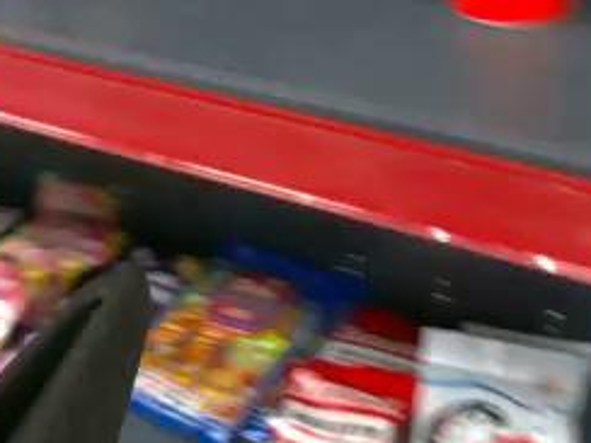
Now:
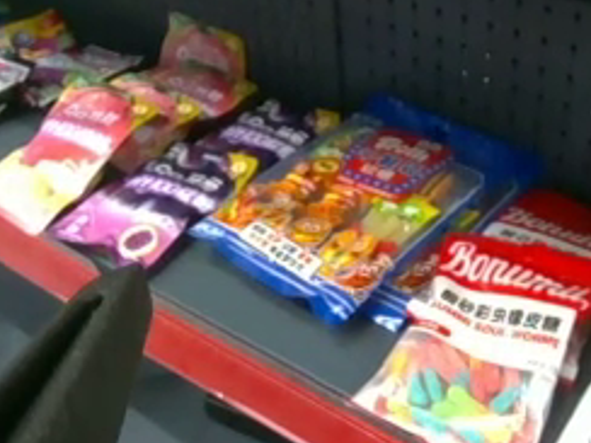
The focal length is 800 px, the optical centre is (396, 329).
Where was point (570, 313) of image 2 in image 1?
[387, 421]
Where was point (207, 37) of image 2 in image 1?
[79, 191]
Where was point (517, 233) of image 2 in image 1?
[345, 357]
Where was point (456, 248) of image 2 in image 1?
[301, 375]
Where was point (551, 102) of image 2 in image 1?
[364, 242]
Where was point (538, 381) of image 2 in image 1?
out of view
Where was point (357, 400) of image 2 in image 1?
out of view
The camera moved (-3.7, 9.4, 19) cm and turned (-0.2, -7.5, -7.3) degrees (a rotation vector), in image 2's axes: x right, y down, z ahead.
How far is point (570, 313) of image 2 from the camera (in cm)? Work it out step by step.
Same point in image 1: (387, 421)
Lens distortion: small
Corrected for the turn = (387, 421) rotated by (0.2, 7.5, 7.3) degrees = (480, 424)
Shift in y = 424 - 313 = 111 px
Pixels from centre = 424 - 329 = 95 px
Depth = (focal length * move down - pixels from centre * move ahead) / shift = (800 * 9.4 - 95 * 19) / 111 = (7520 - 1805) / 111 = 5715 / 111 = 51.5 cm
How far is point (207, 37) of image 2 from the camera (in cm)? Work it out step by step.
Same point in image 1: (79, 191)
Lens distortion: small
Corrected for the turn = (79, 191) rotated by (0.2, 7.5, 7.3) degrees = (214, 163)
Shift in y = 163 - 37 = 126 px
Pixels from centre = 163 - 329 = -166 px
Depth = (focal length * move down - pixels from centre * move ahead) / shift = (800 * 9.4 - (-166) * 19) / 126 = (7520 - (-3154)) / 126 = 10674 / 126 = 84.7 cm
